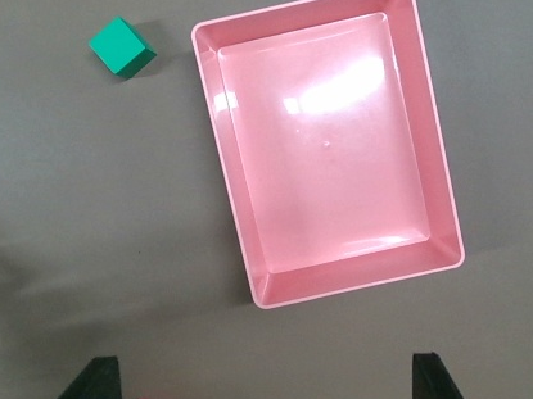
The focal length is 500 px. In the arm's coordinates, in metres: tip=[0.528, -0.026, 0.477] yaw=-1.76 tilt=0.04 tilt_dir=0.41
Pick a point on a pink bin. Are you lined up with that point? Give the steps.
Pink bin: pixel (434, 136)
Spot straight below the gripper: (295, 196)
Error right in the picture ≈ 0.155 m
Error up in the picture ≈ 0.073 m
Picture right, in the arm's axes = (cos(yaw), sin(yaw)) = (cos(-1.76), sin(-1.76)) = (-0.188, -0.982)
Picture up, in the arm's axes = (-sin(yaw), cos(yaw)) = (0.982, -0.188)
Move = error right × picture right + error up × picture up = 0.155 × (-0.188, -0.982) + 0.073 × (0.982, -0.188) = (0.043, -0.166) m
New position = tip + move = (0.528, -0.026) + (0.043, -0.166) = (0.571, -0.192) m
Distance to move = √(0.043² + (-0.166)²) = 0.171 m
Lined up (within 0.02 m)? 0.171 ≥ 0.02, so no
